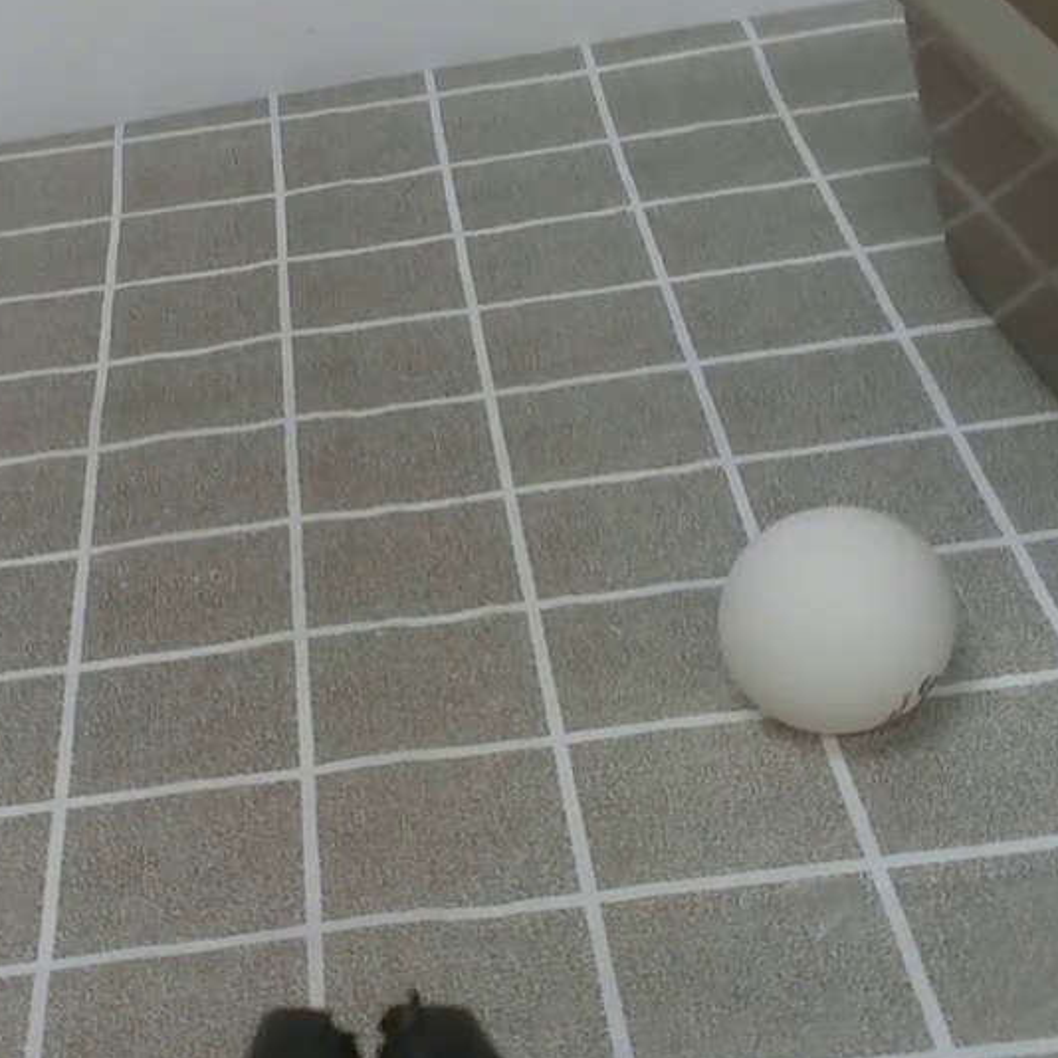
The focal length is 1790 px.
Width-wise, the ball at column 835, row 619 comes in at 4 cm.
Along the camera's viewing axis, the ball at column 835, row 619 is 31 cm out.
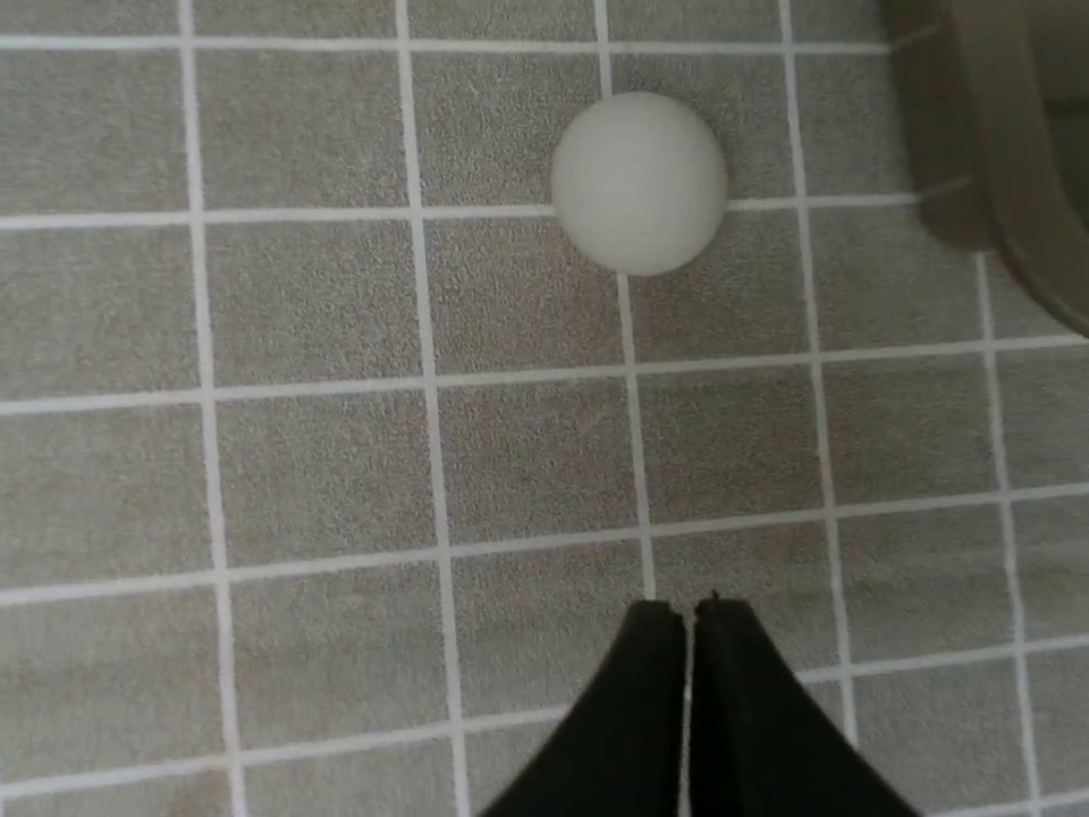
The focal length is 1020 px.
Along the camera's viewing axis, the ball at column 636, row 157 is 22 cm out.
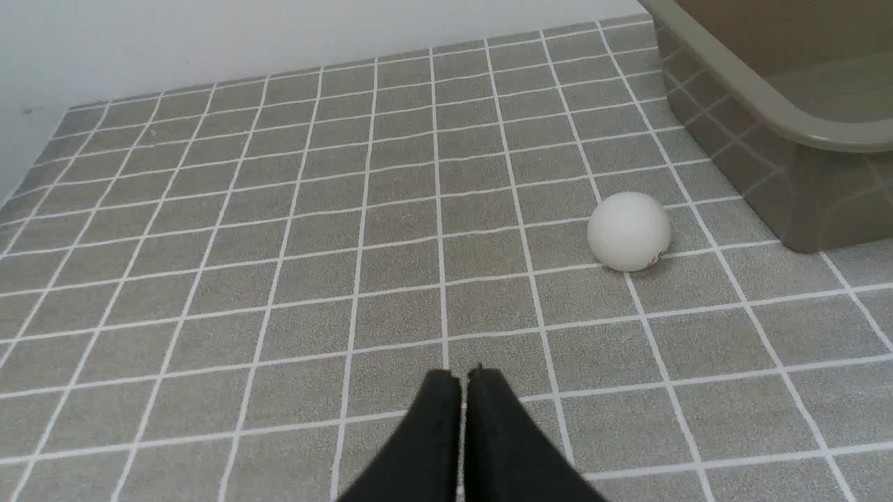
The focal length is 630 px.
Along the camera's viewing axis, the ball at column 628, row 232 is 31 cm out.
